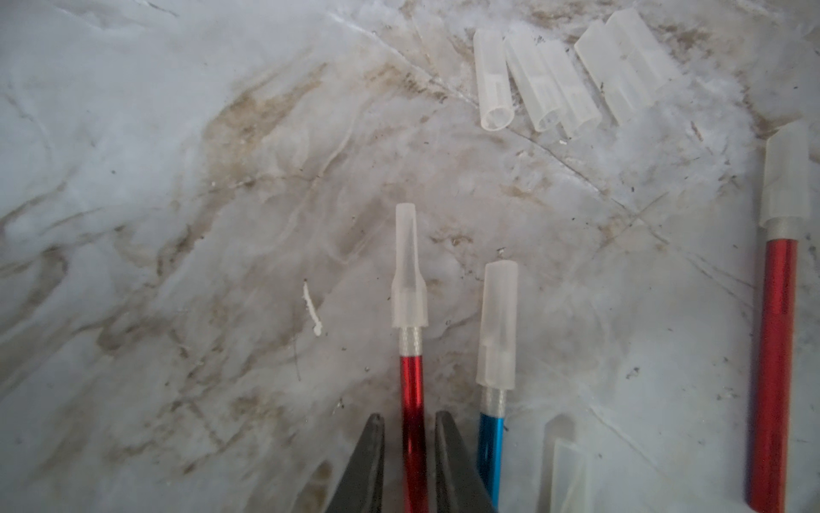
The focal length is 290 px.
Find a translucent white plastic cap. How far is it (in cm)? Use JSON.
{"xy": [499, 308], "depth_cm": 10.4}
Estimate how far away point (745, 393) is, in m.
0.109
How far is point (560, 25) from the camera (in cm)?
12.8
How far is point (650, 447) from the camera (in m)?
0.103
